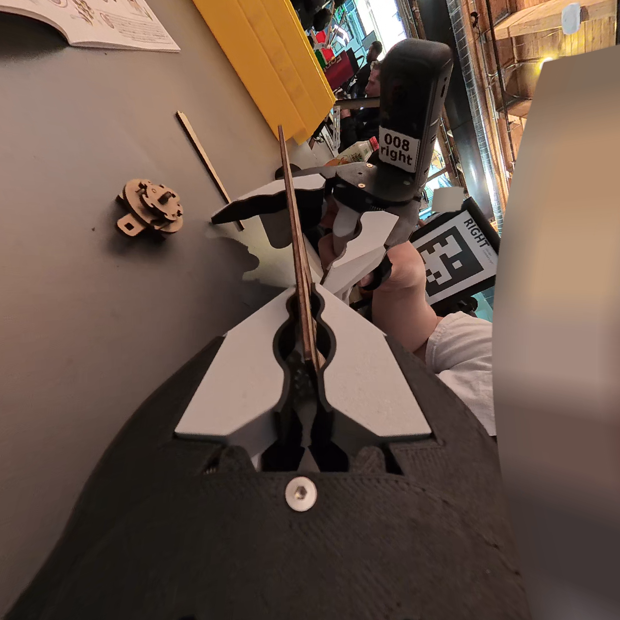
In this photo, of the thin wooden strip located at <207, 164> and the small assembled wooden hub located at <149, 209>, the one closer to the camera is the small assembled wooden hub.
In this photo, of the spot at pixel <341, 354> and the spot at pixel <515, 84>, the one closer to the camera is the spot at pixel <341, 354>.
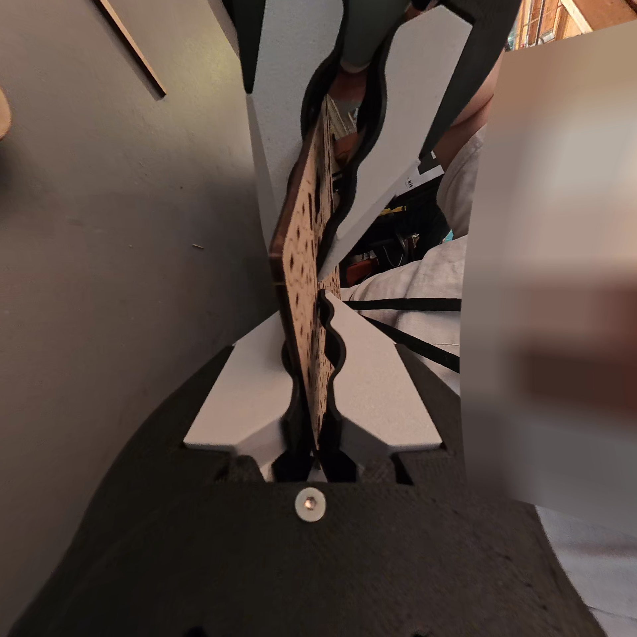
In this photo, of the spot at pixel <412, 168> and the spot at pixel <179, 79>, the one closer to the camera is the spot at pixel <412, 168>.
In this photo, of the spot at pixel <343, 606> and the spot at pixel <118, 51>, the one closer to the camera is the spot at pixel <343, 606>.
